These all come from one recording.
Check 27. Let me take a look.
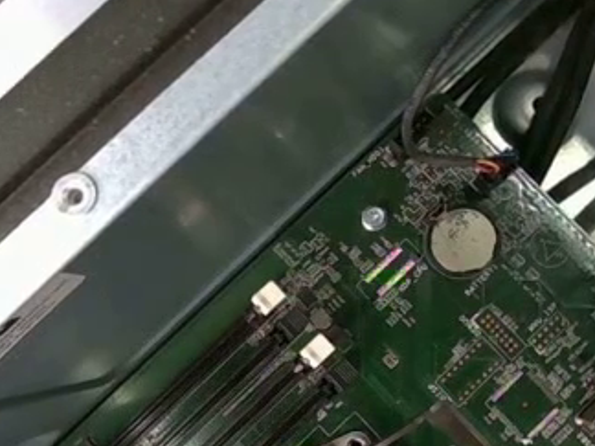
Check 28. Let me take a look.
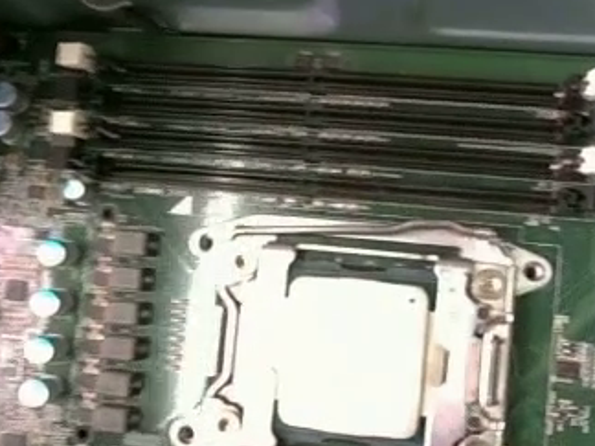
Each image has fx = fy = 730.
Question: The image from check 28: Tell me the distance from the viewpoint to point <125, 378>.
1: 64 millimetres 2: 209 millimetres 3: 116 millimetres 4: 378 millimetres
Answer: 2

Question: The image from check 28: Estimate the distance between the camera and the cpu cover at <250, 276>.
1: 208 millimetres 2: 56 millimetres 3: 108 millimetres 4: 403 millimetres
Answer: 1

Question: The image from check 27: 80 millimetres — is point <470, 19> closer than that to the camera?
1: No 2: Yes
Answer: 1

